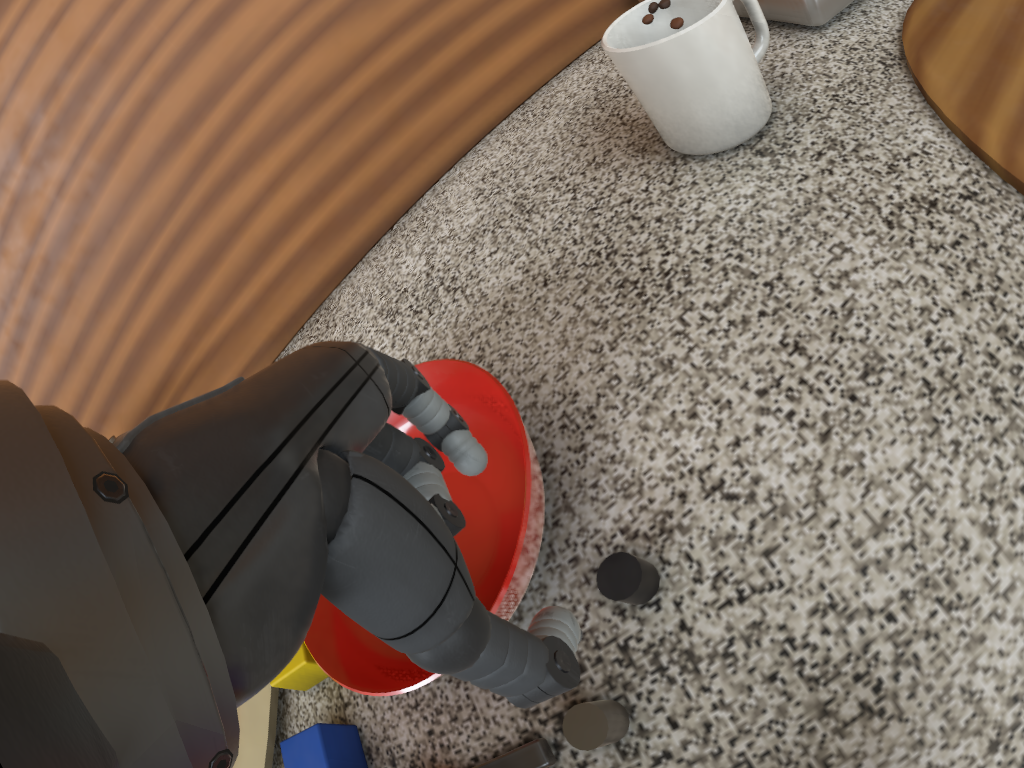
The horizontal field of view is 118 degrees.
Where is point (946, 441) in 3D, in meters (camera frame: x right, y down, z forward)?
(0.167, 0.022, 0.139)

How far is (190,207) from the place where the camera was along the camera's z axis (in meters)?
0.44

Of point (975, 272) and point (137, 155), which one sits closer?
point (975, 272)

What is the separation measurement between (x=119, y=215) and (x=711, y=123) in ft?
1.88

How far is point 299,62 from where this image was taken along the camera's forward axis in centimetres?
39.7

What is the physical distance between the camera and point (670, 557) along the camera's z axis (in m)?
0.19

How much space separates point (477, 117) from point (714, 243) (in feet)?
1.20

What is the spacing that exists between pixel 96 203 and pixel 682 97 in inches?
22.54

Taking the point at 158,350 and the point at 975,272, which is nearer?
the point at 975,272

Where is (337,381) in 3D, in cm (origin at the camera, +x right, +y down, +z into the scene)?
(-3.4, 0.0, 9.2)

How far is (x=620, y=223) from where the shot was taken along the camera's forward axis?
0.31 meters

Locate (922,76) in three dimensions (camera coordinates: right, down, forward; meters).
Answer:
(0.254, -0.190, 0.190)

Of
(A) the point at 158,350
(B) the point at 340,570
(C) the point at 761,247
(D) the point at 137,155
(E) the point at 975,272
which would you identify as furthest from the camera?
(A) the point at 158,350

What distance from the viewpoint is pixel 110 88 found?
32.2 centimetres

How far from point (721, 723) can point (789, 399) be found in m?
0.14

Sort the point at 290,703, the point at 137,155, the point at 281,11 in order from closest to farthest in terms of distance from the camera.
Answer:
the point at 290,703 → the point at 281,11 → the point at 137,155

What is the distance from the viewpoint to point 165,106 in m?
0.36

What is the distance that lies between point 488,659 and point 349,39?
53.5 centimetres

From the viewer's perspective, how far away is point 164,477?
4.9 cm

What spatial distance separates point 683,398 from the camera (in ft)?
0.74

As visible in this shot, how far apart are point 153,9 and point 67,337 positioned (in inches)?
15.81

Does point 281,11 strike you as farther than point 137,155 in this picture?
No

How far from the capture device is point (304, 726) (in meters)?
0.27
